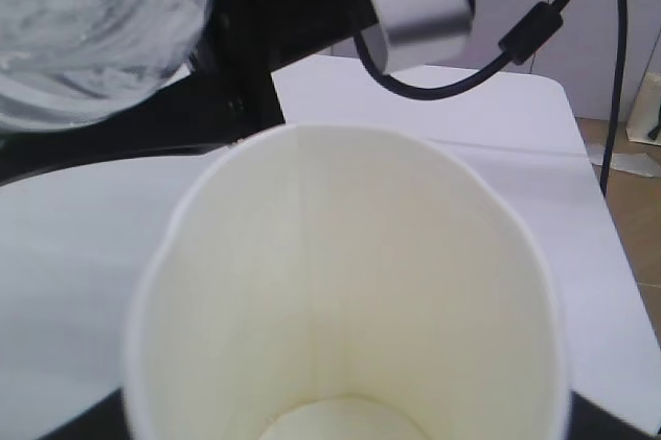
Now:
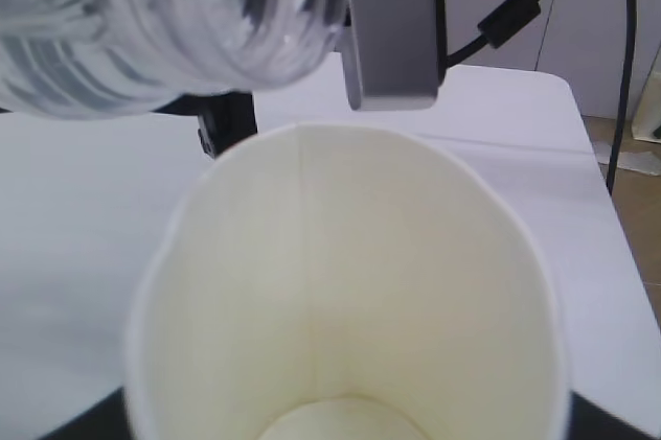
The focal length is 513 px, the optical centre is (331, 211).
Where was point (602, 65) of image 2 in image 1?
[597, 67]
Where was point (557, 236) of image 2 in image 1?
[553, 238]
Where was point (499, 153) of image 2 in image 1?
[494, 155]
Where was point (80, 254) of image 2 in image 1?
[78, 259]
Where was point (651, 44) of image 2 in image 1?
[644, 46]
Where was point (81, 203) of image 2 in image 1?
[79, 207]
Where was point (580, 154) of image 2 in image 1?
[575, 156]
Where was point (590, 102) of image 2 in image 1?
[582, 105]
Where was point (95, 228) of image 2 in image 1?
[94, 232]
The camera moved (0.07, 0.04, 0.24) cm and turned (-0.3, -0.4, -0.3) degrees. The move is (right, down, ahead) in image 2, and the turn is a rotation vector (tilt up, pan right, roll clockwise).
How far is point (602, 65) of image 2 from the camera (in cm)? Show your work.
In image 1: (597, 67)
Lens distortion: small
Corrected for the turn = (597, 67) rotated by (0.3, 0.4, 0.3) degrees = (603, 65)
Disparity in x = 603 - 602 = 1 px, too small to triangulate
Estimated depth ≈ 166.8 cm
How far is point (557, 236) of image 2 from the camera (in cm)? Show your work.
In image 1: (553, 238)
Lens distortion: small
Corrected for the turn = (553, 238) rotated by (0.3, 0.4, 0.3) degrees = (557, 237)
Disparity in y = 237 - 236 = 1 px, too small to triangulate
Estimated depth ≈ 31.7 cm
